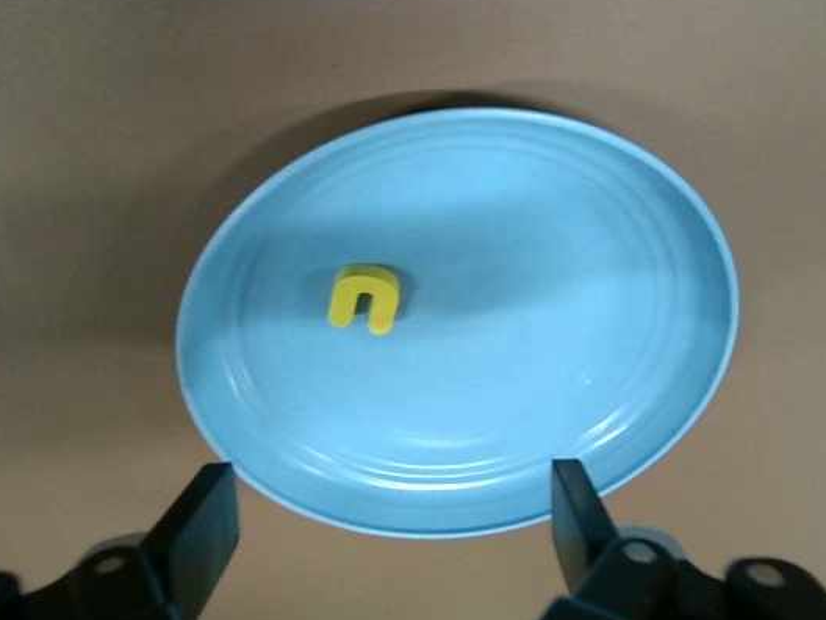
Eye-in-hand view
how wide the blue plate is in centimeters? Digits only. 18.9
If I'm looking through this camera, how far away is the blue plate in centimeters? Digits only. 23.5
